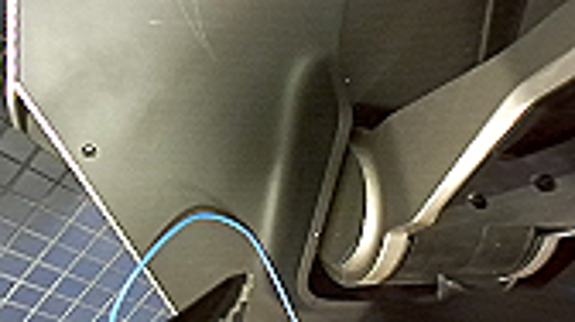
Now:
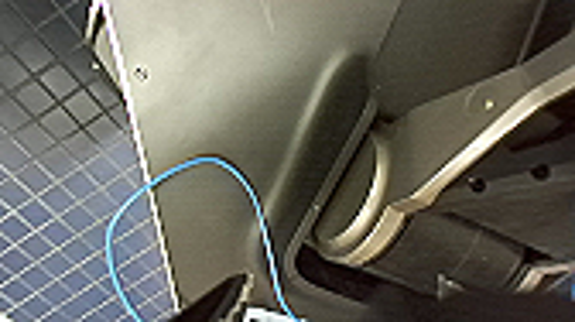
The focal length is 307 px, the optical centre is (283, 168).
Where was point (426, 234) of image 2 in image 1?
[434, 243]
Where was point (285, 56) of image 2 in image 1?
[240, 82]
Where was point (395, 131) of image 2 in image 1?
[377, 141]
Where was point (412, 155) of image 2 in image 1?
[402, 173]
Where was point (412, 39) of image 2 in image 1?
[372, 16]
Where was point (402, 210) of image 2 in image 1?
[403, 233]
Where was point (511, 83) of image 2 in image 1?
[495, 75]
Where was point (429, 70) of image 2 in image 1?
[398, 44]
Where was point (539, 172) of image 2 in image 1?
[543, 183]
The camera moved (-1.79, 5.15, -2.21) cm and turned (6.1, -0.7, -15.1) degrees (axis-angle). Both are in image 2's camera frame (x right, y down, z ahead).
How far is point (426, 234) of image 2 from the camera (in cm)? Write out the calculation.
In image 1: (434, 243)
Lens distortion: small
Corrected for the turn = (434, 243) rotated by (-6.1, 0.7, 15.1) degrees = (414, 318)
Parallax in y = 318 - 234 = 84 px
Pixels from centre = 318 - 168 = 150 px
Depth = (focal length * move down - pixels from centre * move ahead) / parallax = (307 * 5.15 - 150 * (-2.21)) / 84 = (1581.05 - (-331.5)) / 84 = 1912.55 / 84 = 22.8 cm
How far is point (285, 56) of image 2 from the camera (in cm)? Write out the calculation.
In image 1: (240, 82)
Lens distortion: small
Corrected for the turn = (240, 82) rotated by (-6.1, 0.7, 15.1) degrees = (264, 109)
Parallax in y = 109 - 56 = 53 px
Pixels from centre = 109 - 168 = -59 px
Depth = (focal length * move down - pixels from centre * move ahead) / parallax = (307 * 5.15 - (-59) * (-2.21)) / 53 = (1581.05 - 130.39) / 53 = 1450.66 / 53 = 27.4 cm
